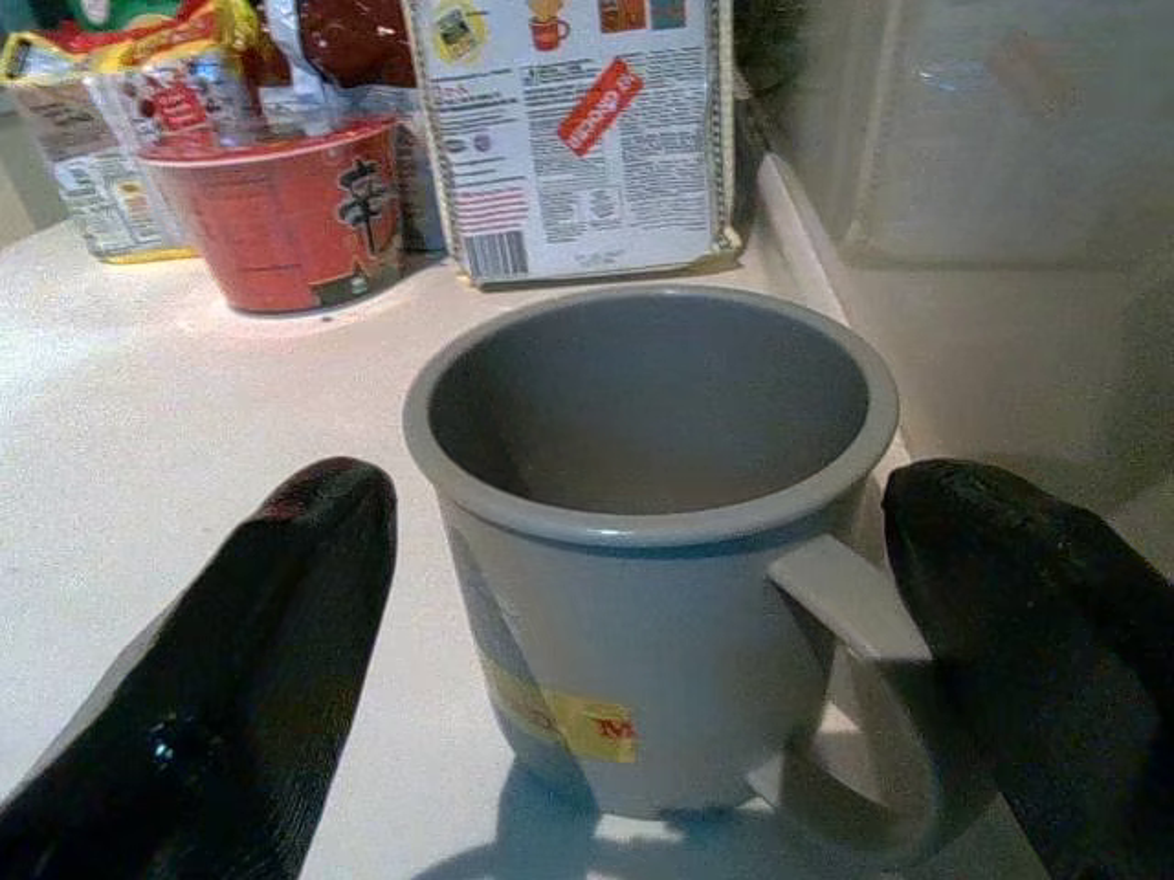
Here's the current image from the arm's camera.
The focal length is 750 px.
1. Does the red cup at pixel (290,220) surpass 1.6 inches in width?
yes
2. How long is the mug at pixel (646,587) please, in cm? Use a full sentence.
The actual length of the mug at pixel (646,587) is close to 10.0 centimetres.
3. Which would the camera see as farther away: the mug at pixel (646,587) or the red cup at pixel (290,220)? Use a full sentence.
Between the mug at pixel (646,587) and the red cup at pixel (290,220), the more distant from the lens is the red cup.
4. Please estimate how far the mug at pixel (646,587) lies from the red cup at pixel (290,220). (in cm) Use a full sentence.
The estimated distance from the red cup at pixel (290,220) to the mug at pixel (646,587) is 30.9 centimetres.
